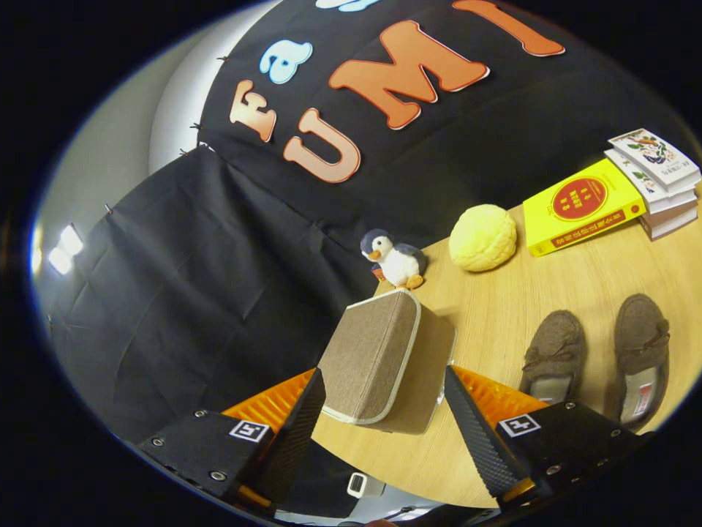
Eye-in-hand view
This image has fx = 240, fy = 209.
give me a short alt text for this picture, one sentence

a fisheye view of a gripper reaching toward a table with a fabric box, a toy penguin, shoes and books.

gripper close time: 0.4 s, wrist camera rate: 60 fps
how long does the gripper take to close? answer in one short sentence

the gripper takes 0.4 s to close.

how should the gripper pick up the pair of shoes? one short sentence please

grip each shoe gently by its side or heel and lift them one at a time so the soft material doesn't get crushed.

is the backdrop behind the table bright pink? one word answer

no

Need depth of point (528, 321) from the camera. [cm]

30.9

